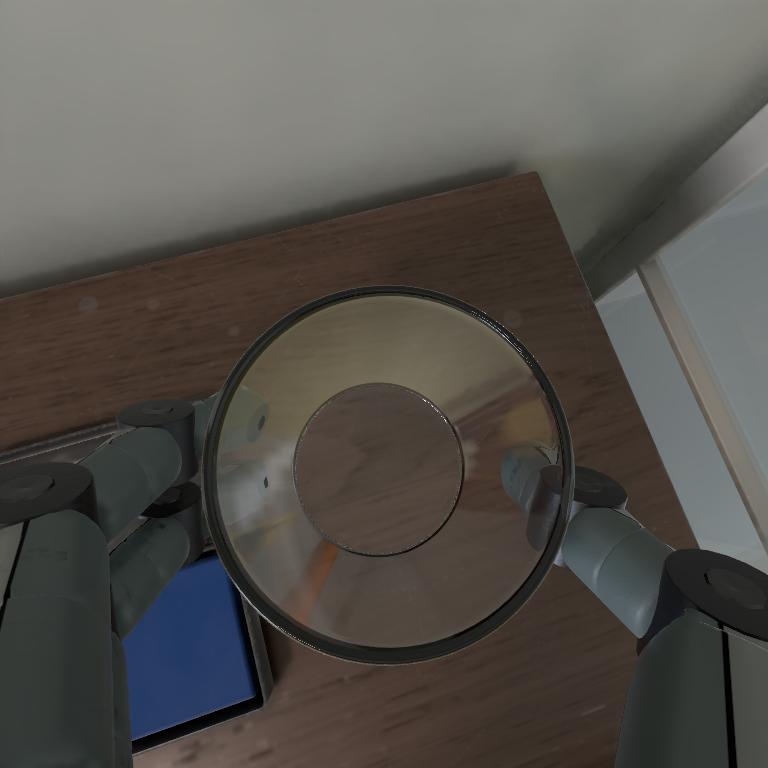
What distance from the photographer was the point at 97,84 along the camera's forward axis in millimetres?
158

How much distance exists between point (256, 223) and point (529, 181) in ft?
0.560

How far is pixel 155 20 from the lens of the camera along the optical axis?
0.144m

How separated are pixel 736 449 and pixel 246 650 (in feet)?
1.392

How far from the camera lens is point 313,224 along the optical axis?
0.255 meters

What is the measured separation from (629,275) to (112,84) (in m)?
0.451

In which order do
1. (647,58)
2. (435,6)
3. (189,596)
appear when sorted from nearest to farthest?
1. (435,6)
2. (189,596)
3. (647,58)

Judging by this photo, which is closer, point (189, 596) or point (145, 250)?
point (189, 596)

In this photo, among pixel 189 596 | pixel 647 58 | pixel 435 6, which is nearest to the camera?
pixel 435 6

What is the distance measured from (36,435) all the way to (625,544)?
264 millimetres

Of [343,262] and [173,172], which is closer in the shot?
[173,172]

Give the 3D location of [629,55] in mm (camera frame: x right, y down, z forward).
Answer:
(126, -169, 220)

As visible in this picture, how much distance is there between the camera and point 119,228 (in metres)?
0.230

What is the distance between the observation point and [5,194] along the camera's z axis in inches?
7.47

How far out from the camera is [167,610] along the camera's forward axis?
0.193 m

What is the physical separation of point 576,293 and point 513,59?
123 millimetres

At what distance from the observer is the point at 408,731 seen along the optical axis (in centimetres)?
19.9

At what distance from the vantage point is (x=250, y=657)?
0.634 feet

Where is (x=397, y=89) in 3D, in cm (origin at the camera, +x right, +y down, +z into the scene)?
(0.6, -13.6, 19.8)

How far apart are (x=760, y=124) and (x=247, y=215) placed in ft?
1.107

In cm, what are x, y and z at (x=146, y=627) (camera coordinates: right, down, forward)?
(-10.6, 10.8, 19.1)

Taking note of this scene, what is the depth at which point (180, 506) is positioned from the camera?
10.3 centimetres

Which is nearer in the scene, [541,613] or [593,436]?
[541,613]
